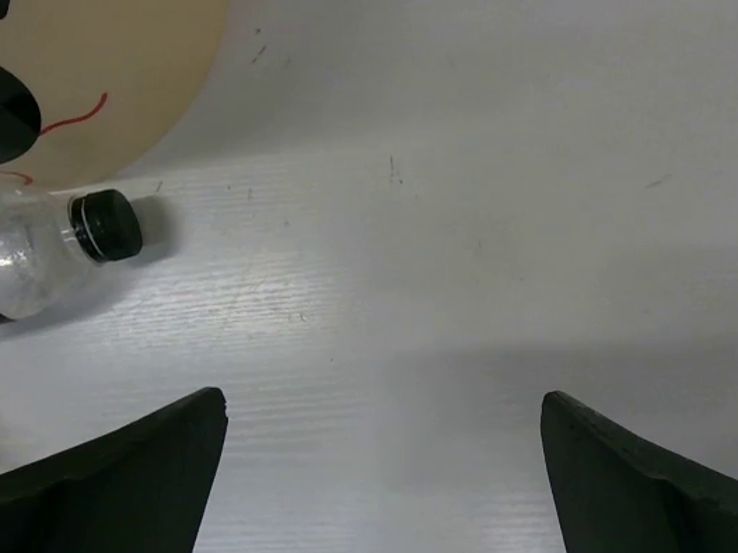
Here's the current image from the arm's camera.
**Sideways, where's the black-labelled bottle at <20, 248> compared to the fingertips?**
Roughly 15.6 cm to the left for the black-labelled bottle at <20, 248>.

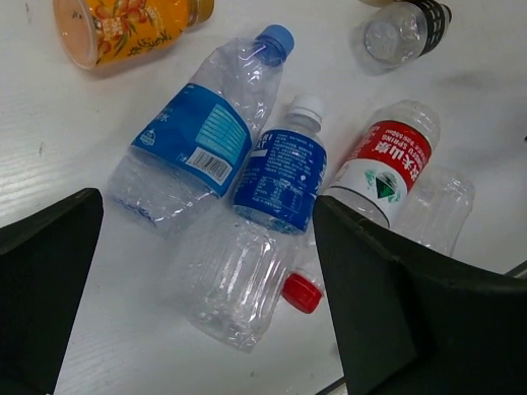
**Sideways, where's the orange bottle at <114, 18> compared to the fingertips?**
Roughly 6.4 cm to the left for the orange bottle at <114, 18>.

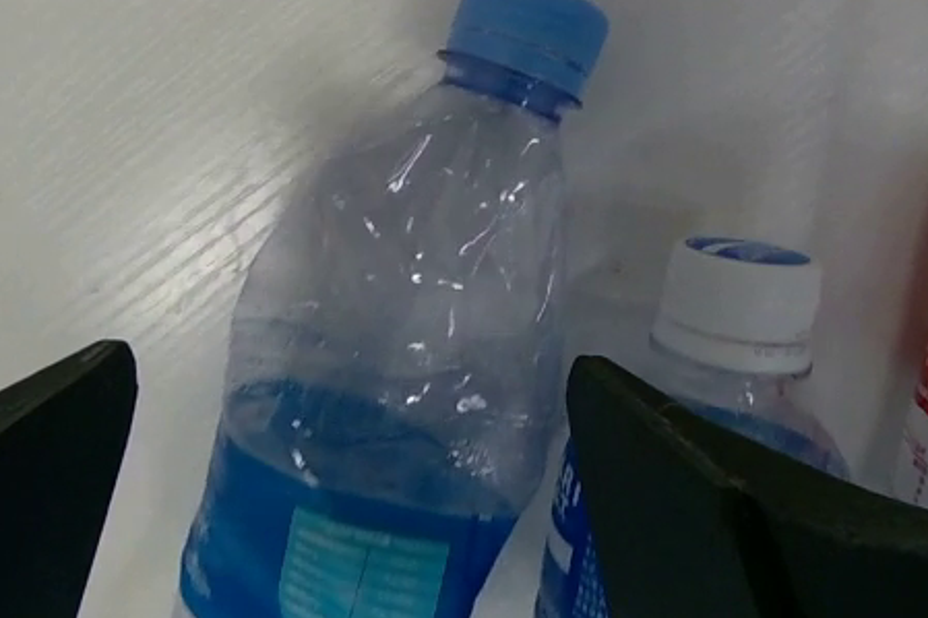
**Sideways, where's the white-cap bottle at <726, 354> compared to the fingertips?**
Roughly 7.4 cm to the right for the white-cap bottle at <726, 354>.

